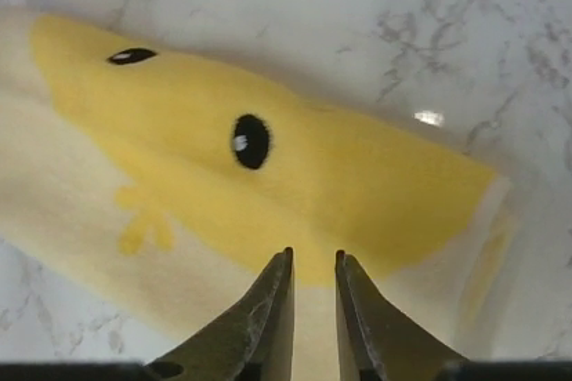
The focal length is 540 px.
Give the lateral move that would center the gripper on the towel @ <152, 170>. About 67 millimeters left.
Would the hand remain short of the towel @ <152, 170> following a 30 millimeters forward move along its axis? yes
